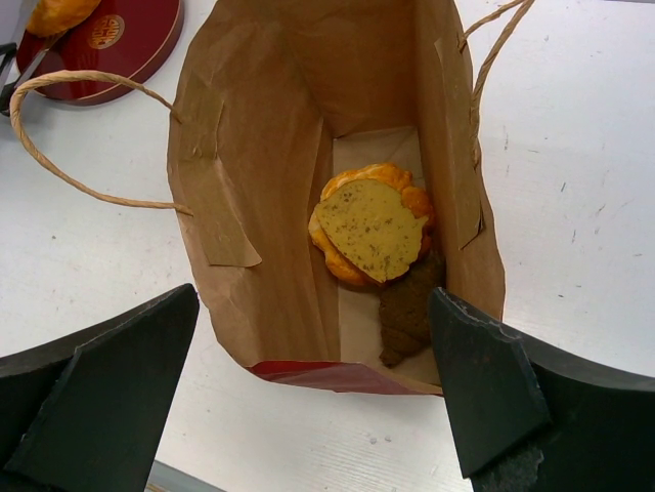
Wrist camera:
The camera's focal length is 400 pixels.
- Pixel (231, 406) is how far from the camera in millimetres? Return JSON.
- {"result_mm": 457}
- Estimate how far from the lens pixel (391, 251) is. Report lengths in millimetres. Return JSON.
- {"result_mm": 405}
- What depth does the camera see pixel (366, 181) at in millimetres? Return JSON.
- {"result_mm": 432}
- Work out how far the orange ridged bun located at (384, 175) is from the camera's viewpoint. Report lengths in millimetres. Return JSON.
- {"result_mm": 454}
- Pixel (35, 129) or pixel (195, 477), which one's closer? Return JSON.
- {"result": "pixel (195, 477)"}
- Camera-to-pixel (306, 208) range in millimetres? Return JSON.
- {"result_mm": 447}
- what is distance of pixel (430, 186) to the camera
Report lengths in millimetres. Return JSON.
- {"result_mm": 446}
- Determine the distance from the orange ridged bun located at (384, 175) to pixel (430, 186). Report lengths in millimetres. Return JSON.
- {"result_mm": 52}
